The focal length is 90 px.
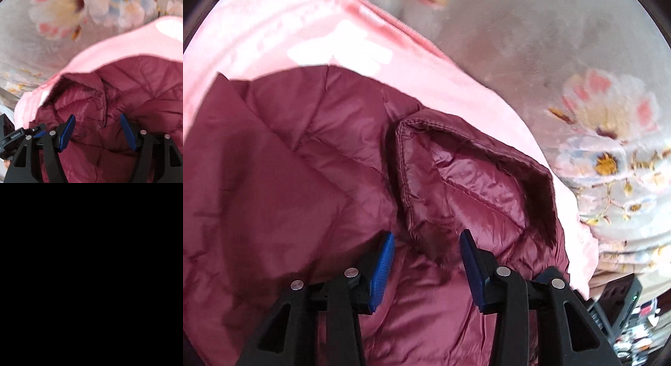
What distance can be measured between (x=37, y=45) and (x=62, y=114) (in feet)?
0.757

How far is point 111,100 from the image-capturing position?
134 mm

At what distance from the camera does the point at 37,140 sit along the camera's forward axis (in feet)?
0.221

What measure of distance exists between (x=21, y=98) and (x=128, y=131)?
65.5 cm

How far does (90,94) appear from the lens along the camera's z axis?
18.1 cm

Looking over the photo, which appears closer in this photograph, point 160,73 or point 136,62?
point 160,73

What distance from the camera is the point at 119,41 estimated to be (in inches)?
8.39

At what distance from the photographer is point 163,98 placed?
3.25 inches

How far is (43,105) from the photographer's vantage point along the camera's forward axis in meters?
0.262

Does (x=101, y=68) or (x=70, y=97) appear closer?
(x=101, y=68)

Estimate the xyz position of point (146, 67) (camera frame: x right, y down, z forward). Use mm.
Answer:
(82, -36, 112)

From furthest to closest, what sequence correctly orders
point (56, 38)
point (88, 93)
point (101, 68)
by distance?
point (56, 38) → point (88, 93) → point (101, 68)

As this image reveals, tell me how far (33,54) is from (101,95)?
28.8cm

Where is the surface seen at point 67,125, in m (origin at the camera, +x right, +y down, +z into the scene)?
(-0.028, 0.038, 0.093)

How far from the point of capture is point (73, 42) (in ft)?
0.814

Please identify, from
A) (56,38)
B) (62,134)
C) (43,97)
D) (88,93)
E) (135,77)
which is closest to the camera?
(62,134)

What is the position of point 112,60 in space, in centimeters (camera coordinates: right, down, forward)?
(4.8, -7.1, 18.9)

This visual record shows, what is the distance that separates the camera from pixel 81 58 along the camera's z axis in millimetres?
275

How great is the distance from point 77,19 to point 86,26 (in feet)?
0.120

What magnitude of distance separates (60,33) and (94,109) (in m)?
0.228

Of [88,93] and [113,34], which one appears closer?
[88,93]

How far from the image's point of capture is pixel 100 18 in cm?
18.2

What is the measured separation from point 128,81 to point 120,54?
0.094 m
